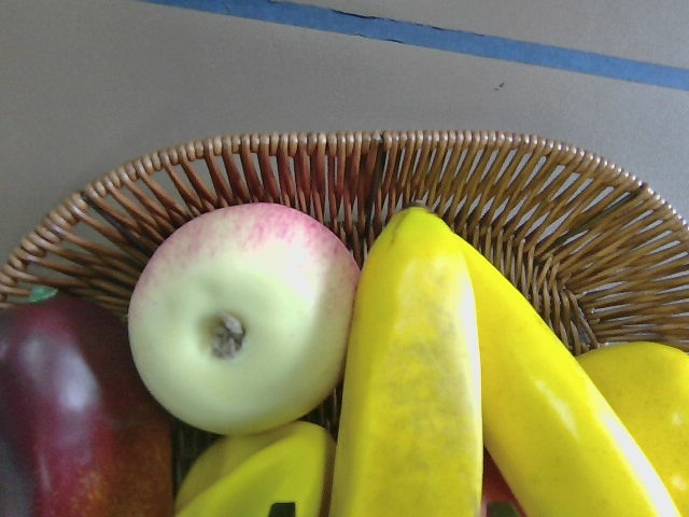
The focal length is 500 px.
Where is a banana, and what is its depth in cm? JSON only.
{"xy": [410, 442], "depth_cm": 12.8}
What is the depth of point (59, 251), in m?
0.178
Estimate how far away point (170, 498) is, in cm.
17.2
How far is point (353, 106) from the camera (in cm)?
22.6
